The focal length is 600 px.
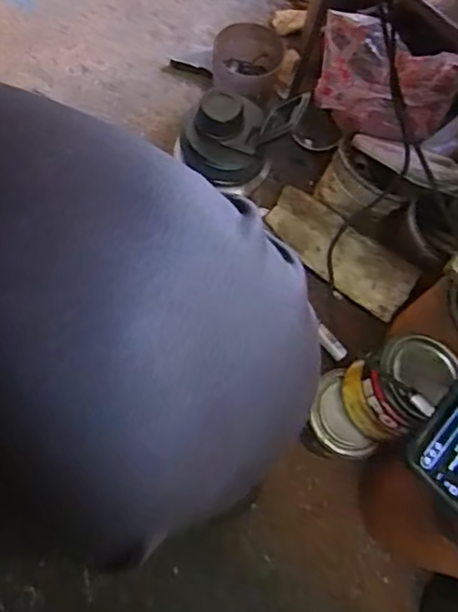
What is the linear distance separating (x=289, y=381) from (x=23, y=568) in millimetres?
484

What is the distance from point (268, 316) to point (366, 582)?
0.501 meters

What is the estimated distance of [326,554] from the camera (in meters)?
0.595

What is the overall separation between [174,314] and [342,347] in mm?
500

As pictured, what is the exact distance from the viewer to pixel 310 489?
0.599 m

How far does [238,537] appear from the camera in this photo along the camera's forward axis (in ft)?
1.917

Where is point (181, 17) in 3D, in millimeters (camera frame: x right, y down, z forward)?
(-65, -400, 769)

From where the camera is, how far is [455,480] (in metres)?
0.411

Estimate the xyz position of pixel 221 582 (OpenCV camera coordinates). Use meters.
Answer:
(-0.009, 0.228, 0.574)

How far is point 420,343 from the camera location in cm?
50.4

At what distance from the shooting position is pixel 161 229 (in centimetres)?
15.3

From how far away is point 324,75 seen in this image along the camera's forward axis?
1.913 feet

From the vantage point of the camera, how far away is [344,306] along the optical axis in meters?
0.647

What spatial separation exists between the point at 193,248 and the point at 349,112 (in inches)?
20.35

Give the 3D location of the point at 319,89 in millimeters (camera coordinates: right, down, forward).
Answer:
(94, -227, 601)

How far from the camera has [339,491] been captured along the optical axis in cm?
60.2
